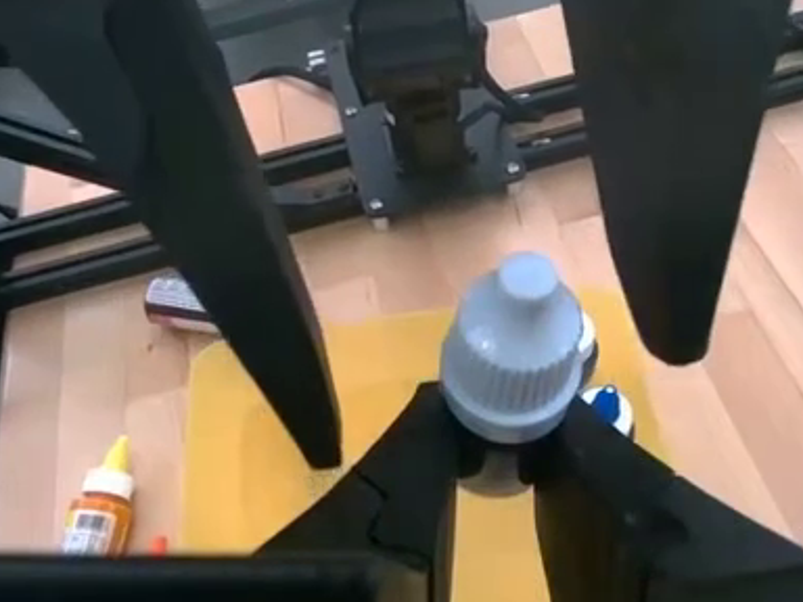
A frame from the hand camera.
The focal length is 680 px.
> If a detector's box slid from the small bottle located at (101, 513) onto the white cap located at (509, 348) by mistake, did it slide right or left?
Right
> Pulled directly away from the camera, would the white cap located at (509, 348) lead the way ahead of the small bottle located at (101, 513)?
No
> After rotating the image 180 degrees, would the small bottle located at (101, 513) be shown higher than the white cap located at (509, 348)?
Yes
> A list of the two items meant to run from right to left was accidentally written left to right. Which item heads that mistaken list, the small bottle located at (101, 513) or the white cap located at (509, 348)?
The small bottle
